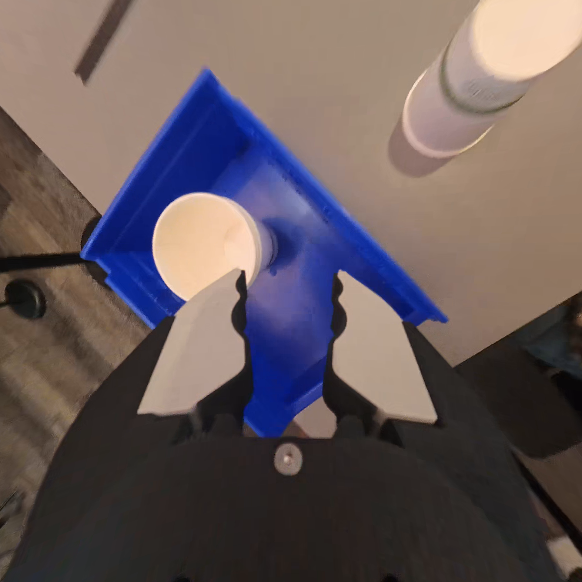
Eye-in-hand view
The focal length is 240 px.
Between the surface at x=338, y=396 and the surface at x=75, y=87, the distance is 48.0 cm.
Of the pair the surface at x=579, y=275 and the surface at x=365, y=320, the one farther out is the surface at x=579, y=275.
The direct distance between the surface at x=101, y=282 and the surface at x=579, y=275 works out to 150.7 cm.
